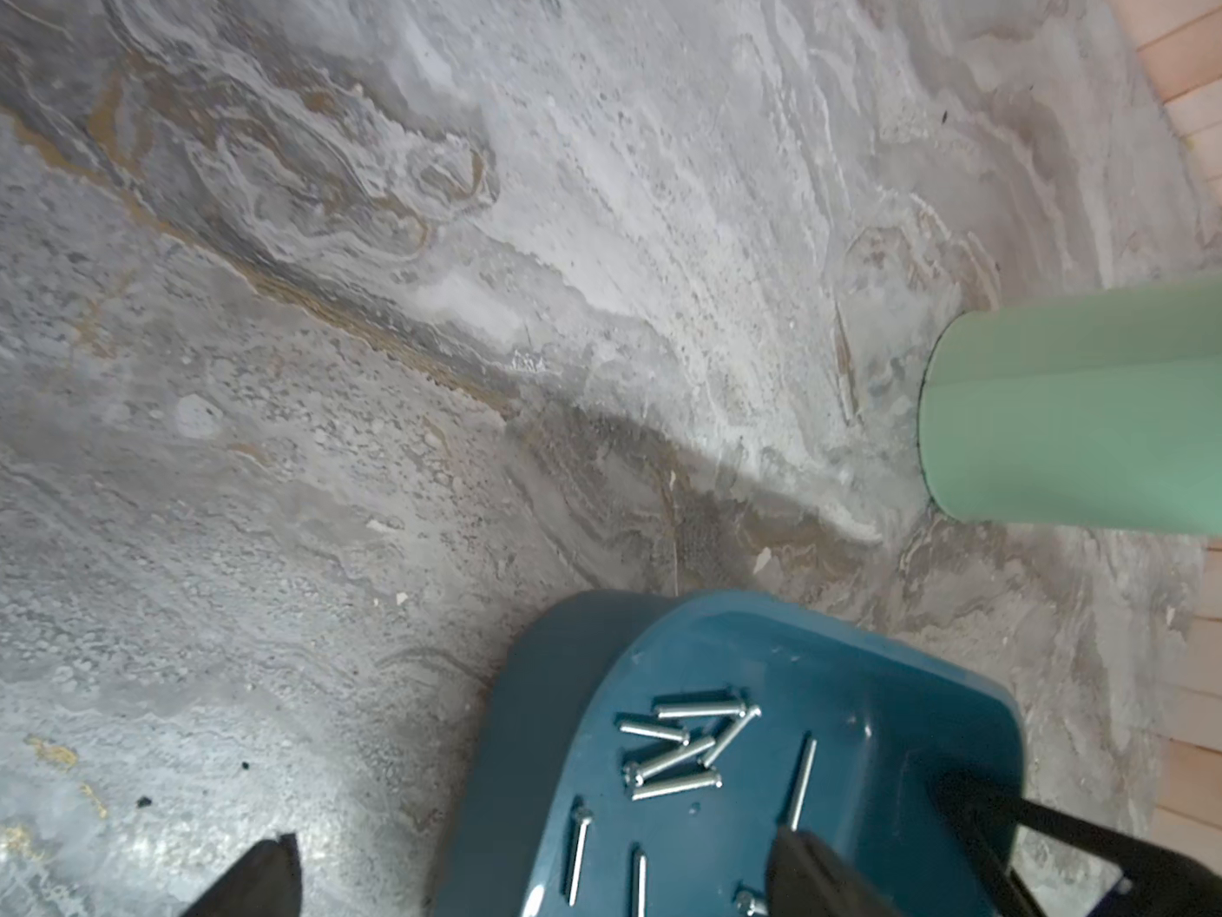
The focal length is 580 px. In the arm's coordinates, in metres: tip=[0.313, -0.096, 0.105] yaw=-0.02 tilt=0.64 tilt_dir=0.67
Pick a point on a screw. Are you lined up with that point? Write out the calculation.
Screw: pixel (725, 738)
Where the gripper would land if it went straight down: (381, 684)
Error right in the picture ≈ 0.136 m
Error up in the picture ≈ -0.042 m
Picture right, in the arm's axes = (cos(yaw), sin(yaw)) = (cos(-0.02), sin(-0.02)) = (1.000, -0.020)
Picture up, in the arm's axes = (-sin(yaw), cos(yaw)) = (0.020, 1.000)
Move = error right × picture right + error up × picture up = 0.136 × (1.000, -0.020) + (-0.042) × (0.020, 1.000) = (0.135, -0.045) m
Goal = tip + move = (0.313, -0.096) + (0.135, -0.045) = (0.448, -0.141) m
Length of the move = √(0.135² + (-0.045)²) = 0.142 m
Lined up (within 0.02 m)? 0.142 ≥ 0.02, so no
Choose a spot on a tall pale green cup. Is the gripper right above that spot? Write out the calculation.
Tall pale green cup: pixel (1176, 409)
Where the gripper would land if it went straight down: (381, 684)
Error right in the picture ≈ 0.268 m
Error up in the picture ≈ 0.079 m
Picture right, in the arm's axes = (cos(yaw), sin(yaw)) = (cos(-0.02), sin(-0.02)) = (1.000, -0.020)
Picture up, in the arm's axes = (-sin(yaw), cos(yaw)) = (0.020, 1.000)
Move = error right × picture right + error up × picture up = 0.268 × (1.000, -0.020) + 0.079 × (0.020, 1.000) = (0.270, 0.074) m
Goal = tip + move = (0.313, -0.096) + (0.270, 0.074) = (0.583, -0.022) m
Length of the move = √(0.270² + 0.074²) = 0.280 m
Lined up (within 0.02 m)? 0.280 ≥ 0.02, so no
